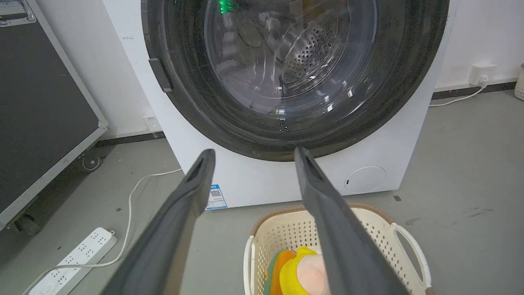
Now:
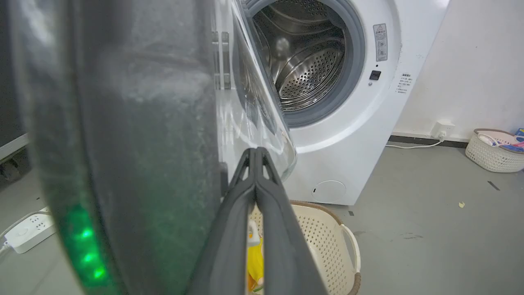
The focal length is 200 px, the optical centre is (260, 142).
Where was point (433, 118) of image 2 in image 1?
[468, 63]
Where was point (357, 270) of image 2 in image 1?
[428, 284]
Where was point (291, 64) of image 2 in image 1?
[287, 42]
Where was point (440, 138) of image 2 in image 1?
[482, 84]
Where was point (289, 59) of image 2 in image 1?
[283, 36]
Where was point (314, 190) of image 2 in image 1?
[347, 181]
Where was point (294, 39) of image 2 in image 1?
[284, 12]
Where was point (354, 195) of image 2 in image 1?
[397, 177]
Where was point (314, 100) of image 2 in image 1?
[323, 76]
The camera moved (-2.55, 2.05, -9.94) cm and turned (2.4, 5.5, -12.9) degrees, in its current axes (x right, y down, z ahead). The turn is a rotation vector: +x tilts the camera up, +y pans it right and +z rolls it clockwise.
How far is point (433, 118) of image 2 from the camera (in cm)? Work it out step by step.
In image 1: (468, 63)
Lens distortion: too large to triangulate
Estimated depth ≈ 109.3 cm
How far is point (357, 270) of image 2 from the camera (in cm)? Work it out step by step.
In image 1: (428, 284)
Lens distortion: too large to triangulate
Estimated depth ≈ 40.2 cm
